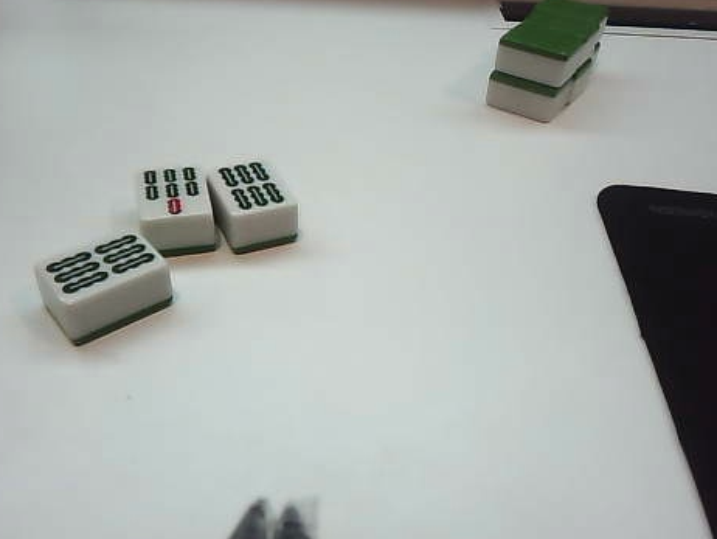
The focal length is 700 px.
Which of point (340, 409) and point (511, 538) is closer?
point (511, 538)

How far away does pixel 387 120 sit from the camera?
434mm

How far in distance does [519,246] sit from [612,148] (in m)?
0.12

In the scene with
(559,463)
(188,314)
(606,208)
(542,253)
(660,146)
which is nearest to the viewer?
(559,463)

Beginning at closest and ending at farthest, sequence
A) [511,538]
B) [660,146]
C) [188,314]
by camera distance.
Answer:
[511,538] → [188,314] → [660,146]

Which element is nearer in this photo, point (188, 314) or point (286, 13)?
point (188, 314)

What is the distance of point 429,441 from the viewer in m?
0.25

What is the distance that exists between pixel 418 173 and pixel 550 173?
7.5cm

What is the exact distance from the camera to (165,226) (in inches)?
12.06

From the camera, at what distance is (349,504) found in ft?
0.75

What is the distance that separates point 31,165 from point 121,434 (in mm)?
193

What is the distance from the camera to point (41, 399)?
9.90 inches

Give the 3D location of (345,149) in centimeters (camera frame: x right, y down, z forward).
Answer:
(-0.8, -6.9, 40.3)

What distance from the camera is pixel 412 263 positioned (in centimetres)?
32.6

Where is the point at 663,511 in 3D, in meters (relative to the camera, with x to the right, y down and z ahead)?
(0.099, 0.078, 0.234)

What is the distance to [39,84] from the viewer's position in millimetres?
443

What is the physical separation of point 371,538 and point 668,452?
0.11 m

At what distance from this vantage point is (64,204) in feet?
1.13

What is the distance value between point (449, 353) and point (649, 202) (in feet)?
0.53

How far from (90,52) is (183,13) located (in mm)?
96

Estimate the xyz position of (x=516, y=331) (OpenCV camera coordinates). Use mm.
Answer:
(65, 26, 294)

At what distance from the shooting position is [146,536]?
215 mm

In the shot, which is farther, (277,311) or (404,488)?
(277,311)
